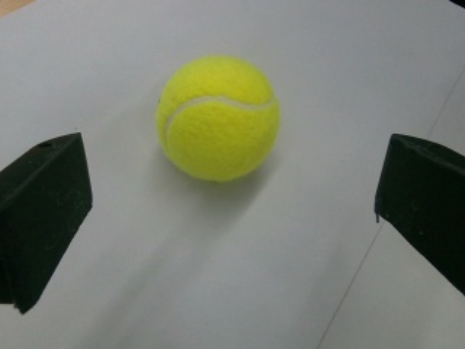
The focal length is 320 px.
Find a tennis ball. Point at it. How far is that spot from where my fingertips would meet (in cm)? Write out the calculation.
Where the fingertips would meet: pixel (227, 161), depth ≈ 10.8 cm
Tennis ball: pixel (217, 112), depth ≈ 14.1 cm
Ahead = object depth − fingertip depth = 14.1 − 10.8 = 3.3 cm
Right of the fingertips ≈ -0.3 cm
Down from the fingertips ≈ -2.3 cm
Distance = √(ahead² + right² + down²) = √(3.3² + (-0.3)² + (-2.3)²) = 4.0 cm
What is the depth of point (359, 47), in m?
0.274
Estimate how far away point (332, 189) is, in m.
0.202
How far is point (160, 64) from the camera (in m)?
0.232
